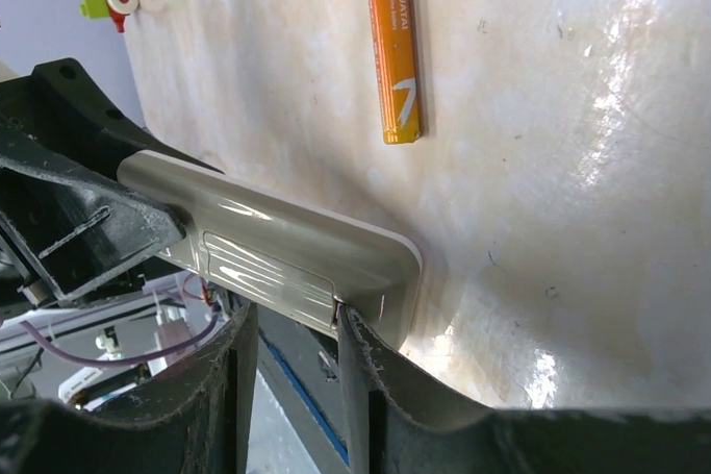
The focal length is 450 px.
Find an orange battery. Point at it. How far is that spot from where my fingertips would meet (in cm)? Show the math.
Where the fingertips would meet: at (297, 315), depth ≈ 14.9 cm
Orange battery: at (399, 23), depth ≈ 11.5 cm
Ahead = object depth - fingertip depth = 11.5 - 14.9 = -3.4 cm
Right of the fingertips ≈ 2.7 cm
Down from the fingertips ≈ -7.9 cm
Distance = sqrt(ahead^2 + right^2 + down^2) = sqrt((-3.4)^2 + 2.7^2 + (-7.9)^2) = 9.0 cm
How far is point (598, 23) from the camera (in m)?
0.078
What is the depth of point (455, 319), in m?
0.138
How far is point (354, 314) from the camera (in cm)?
13.2
